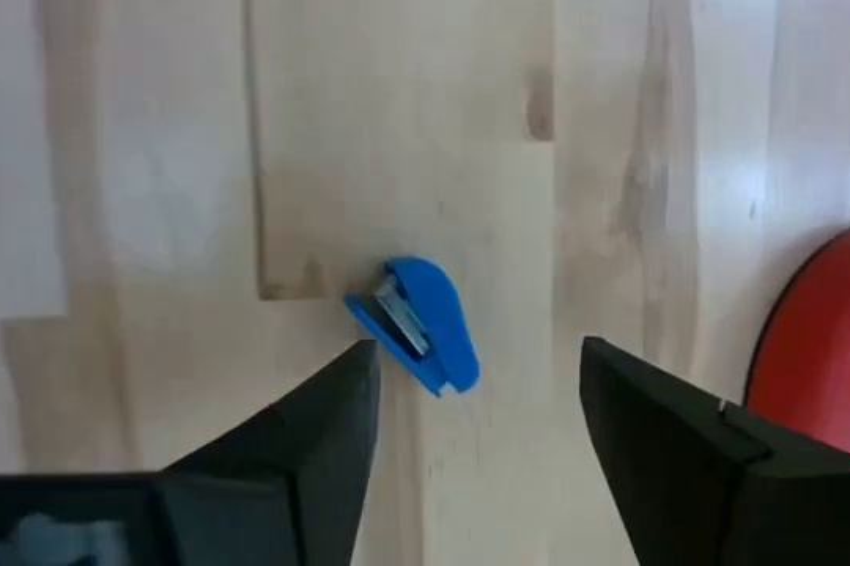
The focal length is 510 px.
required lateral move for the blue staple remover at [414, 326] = Left
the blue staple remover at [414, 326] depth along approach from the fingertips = 1 in
